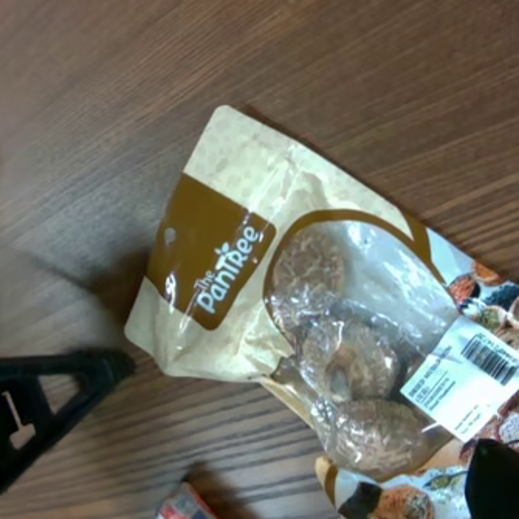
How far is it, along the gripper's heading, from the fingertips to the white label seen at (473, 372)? 4.9 inches
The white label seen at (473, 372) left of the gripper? No
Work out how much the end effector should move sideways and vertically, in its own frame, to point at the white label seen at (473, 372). Right by 4.6 inches; down by 2.7 inches
